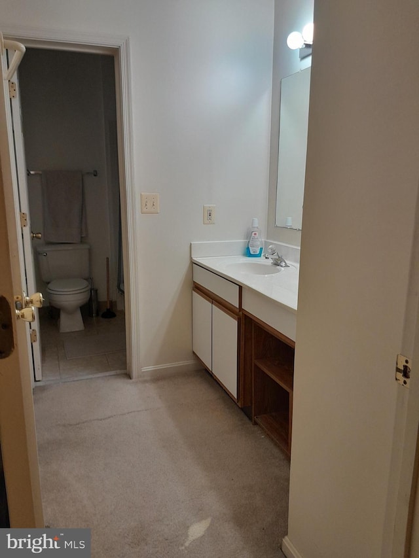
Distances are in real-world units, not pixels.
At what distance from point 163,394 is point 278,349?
0.83 m

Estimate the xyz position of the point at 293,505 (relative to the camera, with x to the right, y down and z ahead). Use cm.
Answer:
(28, 74, 138)

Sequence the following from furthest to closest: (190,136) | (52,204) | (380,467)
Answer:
(52,204), (190,136), (380,467)

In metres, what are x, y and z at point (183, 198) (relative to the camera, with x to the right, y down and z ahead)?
(-0.16, -0.51, 2.66)

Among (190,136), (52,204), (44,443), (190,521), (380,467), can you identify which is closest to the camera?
(380,467)

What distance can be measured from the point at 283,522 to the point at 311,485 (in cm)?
44

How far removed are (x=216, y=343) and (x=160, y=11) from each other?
76.1 inches

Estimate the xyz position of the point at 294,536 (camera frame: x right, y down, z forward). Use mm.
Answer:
(279, 850, 1390)

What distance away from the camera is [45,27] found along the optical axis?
2.22 metres

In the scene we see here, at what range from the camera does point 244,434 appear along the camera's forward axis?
216cm

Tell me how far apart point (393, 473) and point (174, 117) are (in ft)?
7.36

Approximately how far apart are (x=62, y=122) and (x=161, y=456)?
3.24 meters

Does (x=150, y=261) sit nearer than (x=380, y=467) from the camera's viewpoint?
No

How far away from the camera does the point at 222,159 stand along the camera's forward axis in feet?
8.89

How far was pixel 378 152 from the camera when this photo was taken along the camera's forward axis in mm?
920

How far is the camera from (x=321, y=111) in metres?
1.10

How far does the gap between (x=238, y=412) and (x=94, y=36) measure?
2.22 metres

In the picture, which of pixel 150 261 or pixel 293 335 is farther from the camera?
pixel 150 261

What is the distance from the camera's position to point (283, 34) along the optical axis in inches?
101

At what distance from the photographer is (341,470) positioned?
112 centimetres

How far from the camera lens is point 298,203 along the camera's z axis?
2.52 metres

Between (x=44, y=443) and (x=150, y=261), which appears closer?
(x=44, y=443)

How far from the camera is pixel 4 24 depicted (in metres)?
2.16
